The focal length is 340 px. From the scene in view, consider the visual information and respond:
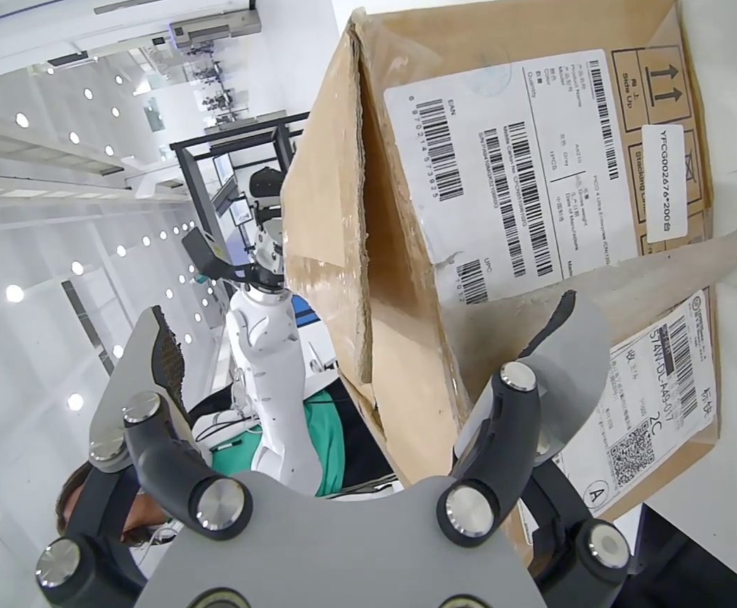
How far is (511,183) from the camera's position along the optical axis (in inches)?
5.26

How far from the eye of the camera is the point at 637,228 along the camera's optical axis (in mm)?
151

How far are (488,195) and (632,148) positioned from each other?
75 mm

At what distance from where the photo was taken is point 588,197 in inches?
5.60

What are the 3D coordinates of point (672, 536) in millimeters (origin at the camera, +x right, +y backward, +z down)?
(527, -575, 406)

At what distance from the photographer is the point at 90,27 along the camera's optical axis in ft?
8.957

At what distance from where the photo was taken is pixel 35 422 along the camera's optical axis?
11.268 ft

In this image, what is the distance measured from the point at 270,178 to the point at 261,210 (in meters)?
0.045

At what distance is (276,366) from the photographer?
567 millimetres

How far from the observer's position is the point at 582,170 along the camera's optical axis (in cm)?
13.9

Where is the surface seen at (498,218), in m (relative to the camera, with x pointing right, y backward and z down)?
(0.051, -0.136, -0.034)

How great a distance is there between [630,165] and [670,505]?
0.239 m

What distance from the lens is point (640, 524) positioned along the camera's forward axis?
0.645 m

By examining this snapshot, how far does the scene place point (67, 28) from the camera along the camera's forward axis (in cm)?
265.6

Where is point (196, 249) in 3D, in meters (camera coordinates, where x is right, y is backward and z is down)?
(-0.215, -0.404, -0.065)

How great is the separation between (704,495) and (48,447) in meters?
5.139
